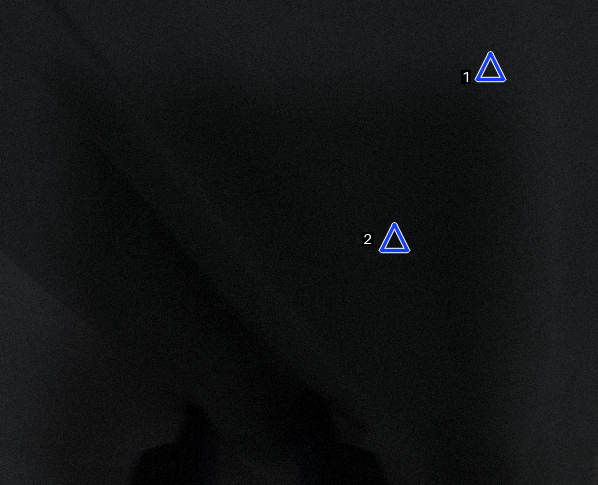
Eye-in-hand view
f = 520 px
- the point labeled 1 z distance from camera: 10 cm
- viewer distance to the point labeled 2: 11 cm
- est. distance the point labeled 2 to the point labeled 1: 4 cm
